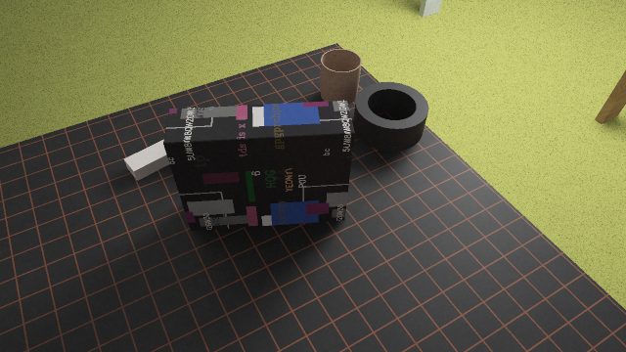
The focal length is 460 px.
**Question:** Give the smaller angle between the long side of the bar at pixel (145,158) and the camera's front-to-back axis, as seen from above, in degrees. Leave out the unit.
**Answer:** 48

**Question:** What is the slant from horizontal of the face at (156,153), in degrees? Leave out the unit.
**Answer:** 1

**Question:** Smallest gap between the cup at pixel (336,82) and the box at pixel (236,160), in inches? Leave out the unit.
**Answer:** 7.3

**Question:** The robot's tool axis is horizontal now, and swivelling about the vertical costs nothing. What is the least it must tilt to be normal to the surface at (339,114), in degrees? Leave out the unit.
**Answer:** 90

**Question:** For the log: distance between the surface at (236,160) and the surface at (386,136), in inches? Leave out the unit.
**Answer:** 10.6

